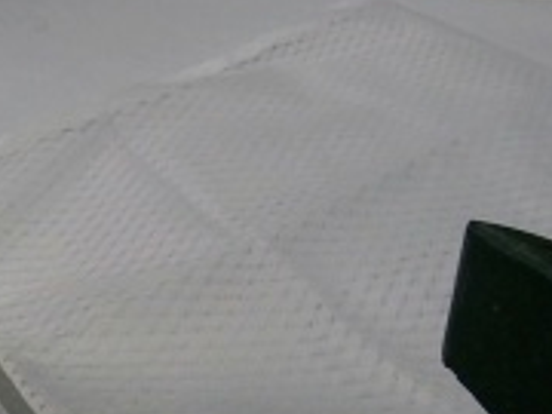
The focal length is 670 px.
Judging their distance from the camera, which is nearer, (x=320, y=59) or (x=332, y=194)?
(x=332, y=194)

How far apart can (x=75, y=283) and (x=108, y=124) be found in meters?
0.106

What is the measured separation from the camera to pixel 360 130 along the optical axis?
1.034 ft

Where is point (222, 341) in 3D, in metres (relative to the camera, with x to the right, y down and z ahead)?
(-0.018, 0.044, 0.216)

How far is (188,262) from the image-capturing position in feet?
0.799

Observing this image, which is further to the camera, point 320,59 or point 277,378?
point 320,59

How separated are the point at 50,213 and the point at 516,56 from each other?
246 mm

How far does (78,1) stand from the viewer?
0.447 meters

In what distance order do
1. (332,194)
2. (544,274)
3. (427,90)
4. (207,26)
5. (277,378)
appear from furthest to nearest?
(207,26) → (427,90) → (332,194) → (277,378) → (544,274)

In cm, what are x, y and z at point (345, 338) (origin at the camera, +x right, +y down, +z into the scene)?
(2.1, 4.2, 22.0)

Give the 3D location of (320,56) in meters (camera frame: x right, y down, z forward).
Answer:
(0.022, -0.080, 0.372)

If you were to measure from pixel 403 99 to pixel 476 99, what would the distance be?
1.27 inches

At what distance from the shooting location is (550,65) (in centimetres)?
36.9

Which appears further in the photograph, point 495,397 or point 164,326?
point 164,326

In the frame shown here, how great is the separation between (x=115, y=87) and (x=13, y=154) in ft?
0.268

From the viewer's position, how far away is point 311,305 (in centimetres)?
23.0

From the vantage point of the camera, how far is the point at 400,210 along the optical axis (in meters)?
0.272

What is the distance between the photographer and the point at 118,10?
1.420ft

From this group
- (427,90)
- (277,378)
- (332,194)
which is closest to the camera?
(277,378)

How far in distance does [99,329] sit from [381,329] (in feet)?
0.301

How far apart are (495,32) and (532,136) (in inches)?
4.35

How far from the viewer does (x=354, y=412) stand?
19.8 centimetres

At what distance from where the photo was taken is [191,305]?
0.743ft
